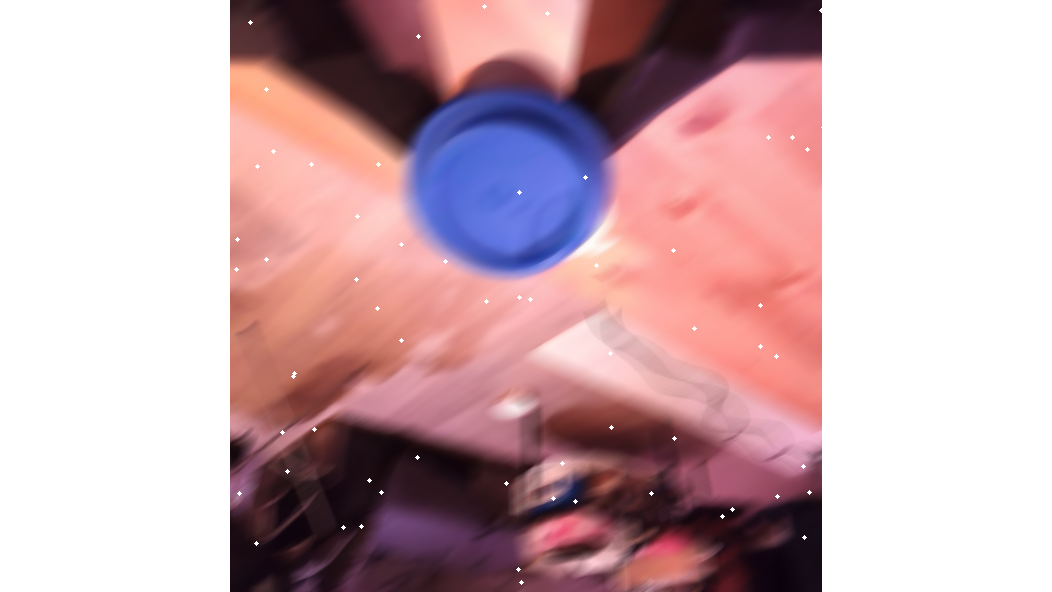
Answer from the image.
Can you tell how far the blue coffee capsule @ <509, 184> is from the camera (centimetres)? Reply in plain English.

Estimated at 9 centimeters.

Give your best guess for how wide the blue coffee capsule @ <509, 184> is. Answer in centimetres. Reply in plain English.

roughly 3 centimeters

